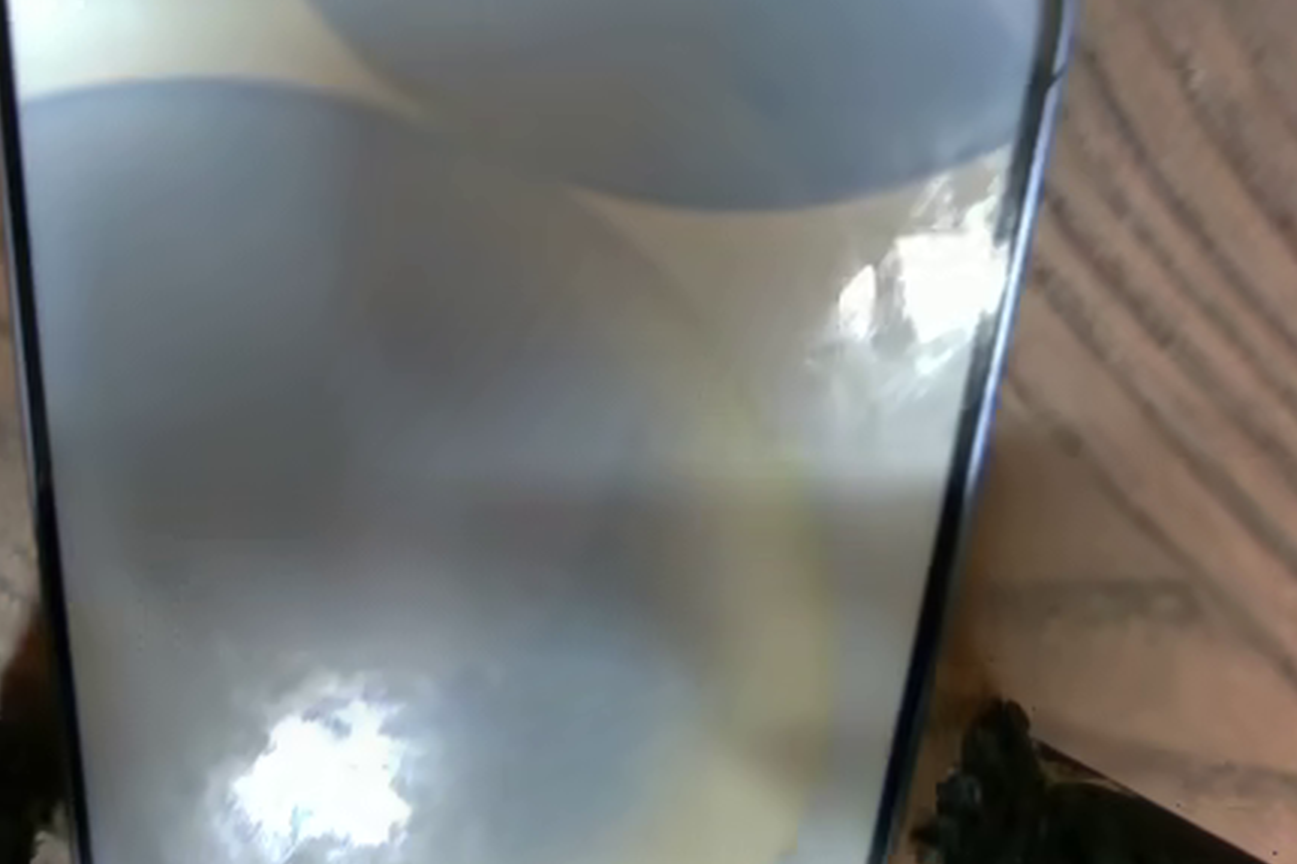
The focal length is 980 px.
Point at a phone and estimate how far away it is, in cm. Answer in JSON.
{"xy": [519, 191], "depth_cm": 7.3}
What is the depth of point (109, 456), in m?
0.079
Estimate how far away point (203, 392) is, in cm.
7.7
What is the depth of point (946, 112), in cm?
7.2
